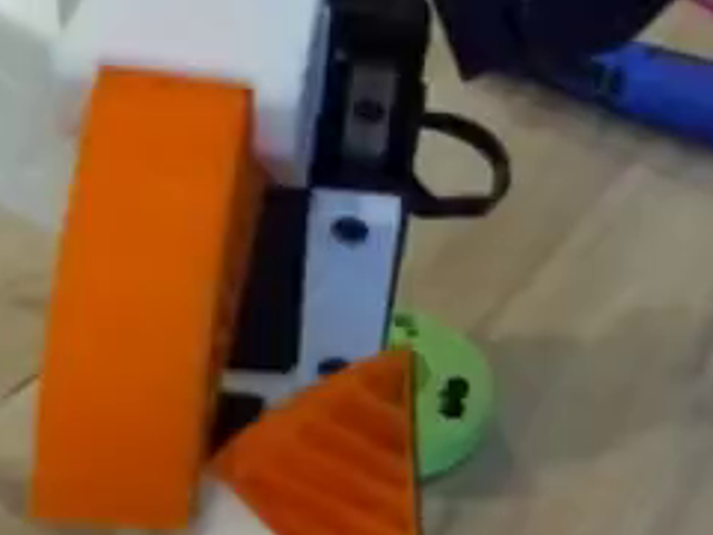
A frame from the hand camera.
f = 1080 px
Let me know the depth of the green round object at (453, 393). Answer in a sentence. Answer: The depth is 40.9 centimetres.
